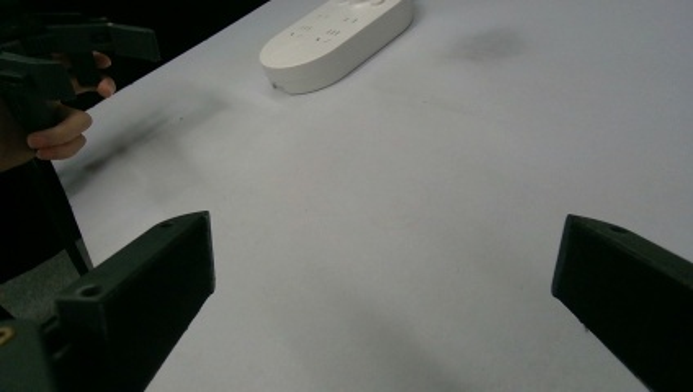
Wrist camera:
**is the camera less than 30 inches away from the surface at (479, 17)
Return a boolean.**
True

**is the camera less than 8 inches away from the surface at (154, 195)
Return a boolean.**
False

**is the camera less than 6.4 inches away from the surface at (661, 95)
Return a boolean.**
False

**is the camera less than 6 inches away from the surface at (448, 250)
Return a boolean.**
False

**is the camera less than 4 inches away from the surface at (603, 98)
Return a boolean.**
False

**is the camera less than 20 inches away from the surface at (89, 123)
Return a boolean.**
True

